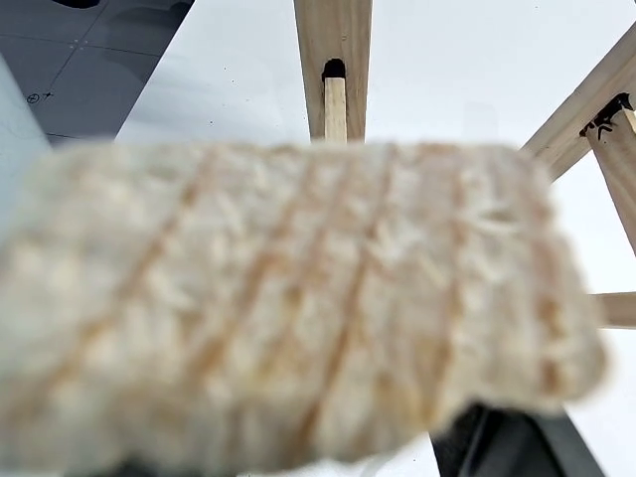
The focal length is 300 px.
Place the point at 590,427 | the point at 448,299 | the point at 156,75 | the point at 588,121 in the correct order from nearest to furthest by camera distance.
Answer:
the point at 448,299
the point at 588,121
the point at 590,427
the point at 156,75

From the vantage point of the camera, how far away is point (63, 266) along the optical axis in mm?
77

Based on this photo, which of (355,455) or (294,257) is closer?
(355,455)

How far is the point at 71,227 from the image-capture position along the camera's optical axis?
8.4 centimetres

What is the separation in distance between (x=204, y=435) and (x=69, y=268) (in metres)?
0.060

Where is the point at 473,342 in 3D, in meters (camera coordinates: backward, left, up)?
(-0.070, -0.034, -0.020)

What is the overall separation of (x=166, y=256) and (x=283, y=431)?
54mm

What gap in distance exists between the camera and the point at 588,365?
8.2 cm

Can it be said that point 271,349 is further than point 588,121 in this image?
No

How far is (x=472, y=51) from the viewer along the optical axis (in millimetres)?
379

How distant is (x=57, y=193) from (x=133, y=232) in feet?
0.108

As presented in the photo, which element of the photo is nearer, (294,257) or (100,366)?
(100,366)

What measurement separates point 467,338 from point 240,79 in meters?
0.372

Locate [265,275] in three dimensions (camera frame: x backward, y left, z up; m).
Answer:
(-0.075, 0.015, -0.006)

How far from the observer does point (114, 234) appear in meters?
0.083

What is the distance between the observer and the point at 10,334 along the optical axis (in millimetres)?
65

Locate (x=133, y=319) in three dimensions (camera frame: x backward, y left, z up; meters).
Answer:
(-0.067, 0.042, -0.015)

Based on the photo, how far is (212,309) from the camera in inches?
2.64

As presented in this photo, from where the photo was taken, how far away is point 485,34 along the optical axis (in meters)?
0.394

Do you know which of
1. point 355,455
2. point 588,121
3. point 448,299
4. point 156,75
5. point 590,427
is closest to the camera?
point 355,455

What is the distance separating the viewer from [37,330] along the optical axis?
6.6 centimetres

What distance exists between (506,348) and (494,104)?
1.194 feet
